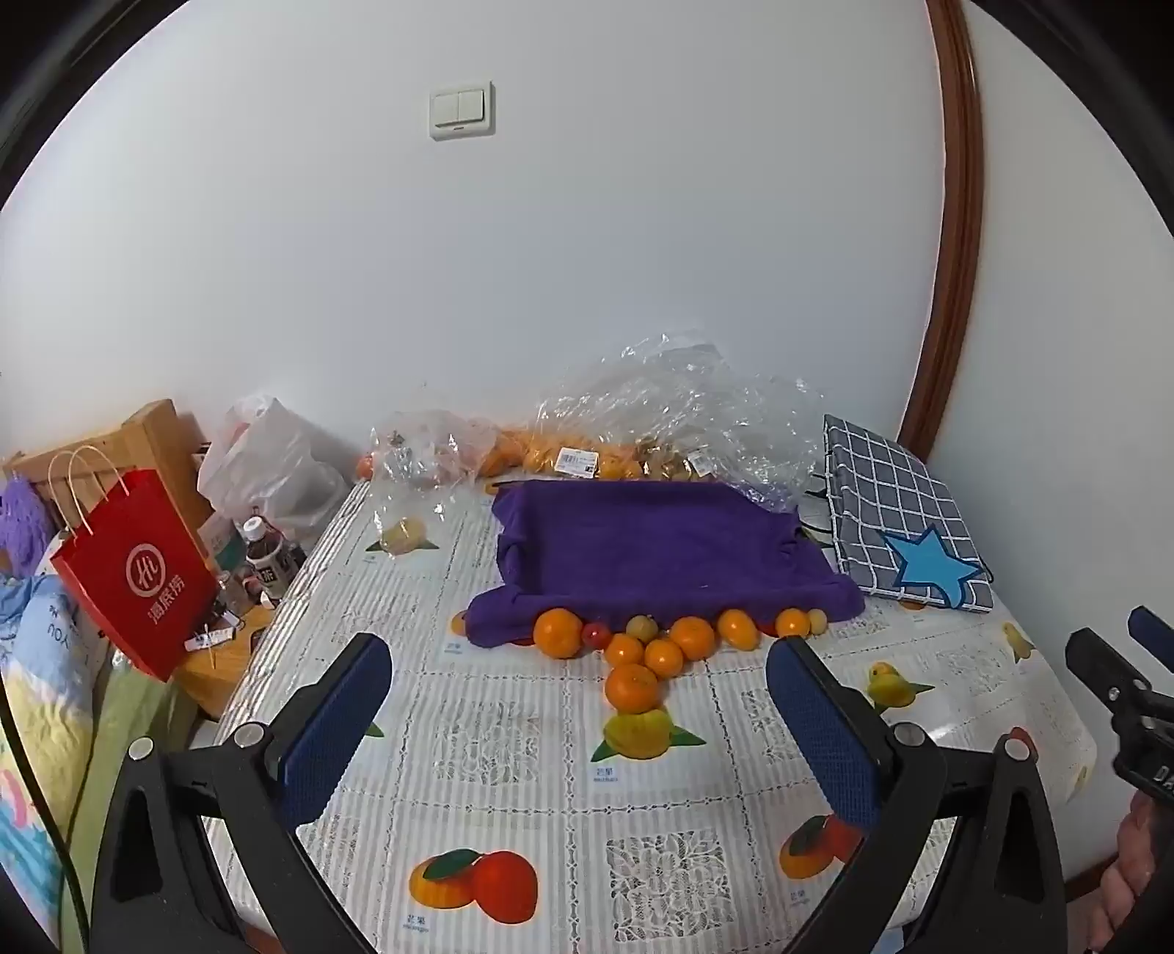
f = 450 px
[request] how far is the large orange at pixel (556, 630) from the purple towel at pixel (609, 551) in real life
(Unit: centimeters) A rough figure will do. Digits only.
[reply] 15
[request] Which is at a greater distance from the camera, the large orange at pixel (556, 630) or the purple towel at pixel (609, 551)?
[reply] purple towel
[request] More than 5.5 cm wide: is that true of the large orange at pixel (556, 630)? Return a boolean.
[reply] false
